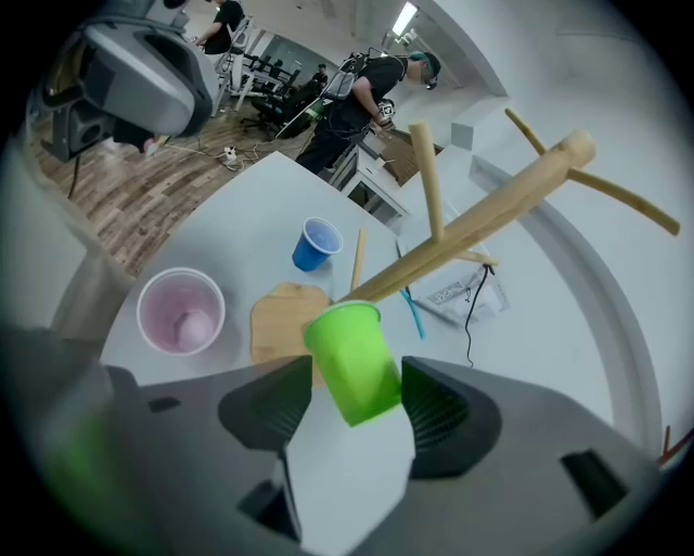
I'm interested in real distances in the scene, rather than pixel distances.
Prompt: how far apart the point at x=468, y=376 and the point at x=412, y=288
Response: 428 mm

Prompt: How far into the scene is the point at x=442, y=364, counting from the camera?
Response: 80 mm

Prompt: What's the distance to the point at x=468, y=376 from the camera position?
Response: 61 mm

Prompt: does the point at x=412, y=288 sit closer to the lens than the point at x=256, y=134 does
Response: Yes

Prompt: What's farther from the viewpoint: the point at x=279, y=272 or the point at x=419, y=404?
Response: The point at x=279, y=272

